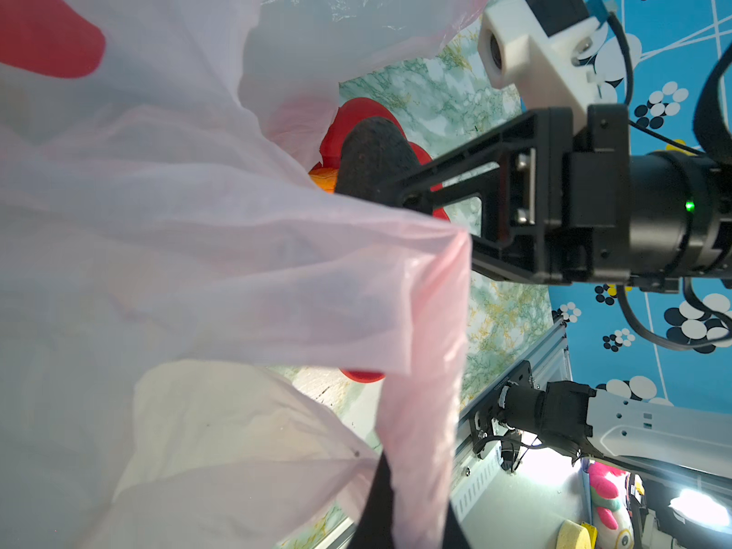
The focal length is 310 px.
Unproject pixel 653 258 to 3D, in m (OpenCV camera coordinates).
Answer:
(0.128, -0.007, 0.123)

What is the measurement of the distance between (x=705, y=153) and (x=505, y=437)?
1.564 feet

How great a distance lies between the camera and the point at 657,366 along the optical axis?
0.59m

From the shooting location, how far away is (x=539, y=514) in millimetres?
585

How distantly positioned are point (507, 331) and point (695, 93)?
1.713ft

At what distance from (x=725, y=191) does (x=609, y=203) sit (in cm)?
6.5

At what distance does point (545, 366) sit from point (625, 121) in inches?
25.83

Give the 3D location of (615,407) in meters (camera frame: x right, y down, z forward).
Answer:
(0.318, 0.159, 0.366)

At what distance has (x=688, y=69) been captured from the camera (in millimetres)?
467

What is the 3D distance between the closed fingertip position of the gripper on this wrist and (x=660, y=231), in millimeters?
133

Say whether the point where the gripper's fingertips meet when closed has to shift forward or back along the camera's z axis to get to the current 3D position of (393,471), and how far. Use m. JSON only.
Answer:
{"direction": "back", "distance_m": 0.025}

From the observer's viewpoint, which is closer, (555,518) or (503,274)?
(503,274)

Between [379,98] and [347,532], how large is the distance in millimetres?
463

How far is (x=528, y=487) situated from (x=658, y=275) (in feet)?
1.96

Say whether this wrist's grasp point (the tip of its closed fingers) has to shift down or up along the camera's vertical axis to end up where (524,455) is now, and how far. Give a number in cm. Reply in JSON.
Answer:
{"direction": "down", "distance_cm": 26.9}

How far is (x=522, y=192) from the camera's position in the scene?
0.12 m

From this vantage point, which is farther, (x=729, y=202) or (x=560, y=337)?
(x=560, y=337)

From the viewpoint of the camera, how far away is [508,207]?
0.408 ft

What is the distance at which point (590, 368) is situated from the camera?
693mm

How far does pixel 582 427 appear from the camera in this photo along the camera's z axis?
0.39m

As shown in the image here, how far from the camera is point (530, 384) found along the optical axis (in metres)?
0.58

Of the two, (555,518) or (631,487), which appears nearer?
(555,518)

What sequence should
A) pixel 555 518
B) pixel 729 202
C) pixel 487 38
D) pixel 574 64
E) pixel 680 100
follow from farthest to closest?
pixel 555 518 → pixel 680 100 → pixel 487 38 → pixel 574 64 → pixel 729 202

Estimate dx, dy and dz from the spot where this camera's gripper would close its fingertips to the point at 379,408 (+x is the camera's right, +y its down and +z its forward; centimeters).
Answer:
(-0.7, -1.0, -0.8)

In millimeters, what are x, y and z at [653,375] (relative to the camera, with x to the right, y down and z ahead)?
(611, 202, 595)

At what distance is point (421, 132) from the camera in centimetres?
43.1

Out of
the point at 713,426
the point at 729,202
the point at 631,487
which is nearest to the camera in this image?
the point at 729,202
